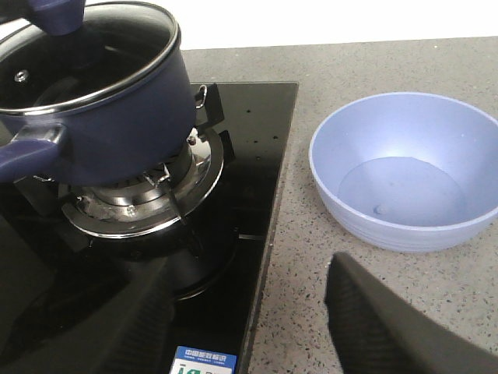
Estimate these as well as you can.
[request] Compared with the lighter blue bowl at (403,163), is the pot at (97,103) further right or left in the photo?
[reply] Left.
[request] Would the gripper's fingertips be past the pot at (97,103) after a 80 millimeters push forward? Answer yes or no.
[reply] No.
[request] Should the pot at (97,103) go down or up in the frame in order to reach the lighter blue bowl at (403,163)?
[reply] Down.
